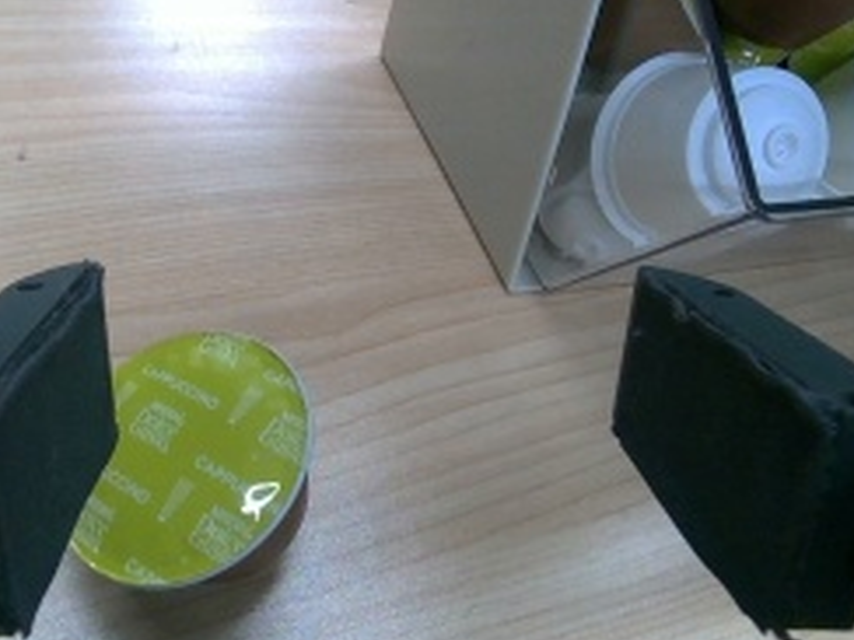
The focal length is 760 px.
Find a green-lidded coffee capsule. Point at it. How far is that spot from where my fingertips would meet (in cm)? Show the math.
Where the fingertips would meet: at (352, 292), depth ≈ 10.8 cm
Green-lidded coffee capsule: at (201, 459), depth ≈ 14.5 cm
Ahead = object depth − fingertip depth = 14.5 − 10.8 = 3.7 cm
Right of the fingertips ≈ -2.7 cm
Down from the fingertips ≈ 3.0 cm
Total distance = √(ahead² + right² + down²) = √(3.7² + (-2.7)² + 3.0²) = 5.5 cm
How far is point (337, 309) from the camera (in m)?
0.22
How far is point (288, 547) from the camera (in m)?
0.17
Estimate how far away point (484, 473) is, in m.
0.19
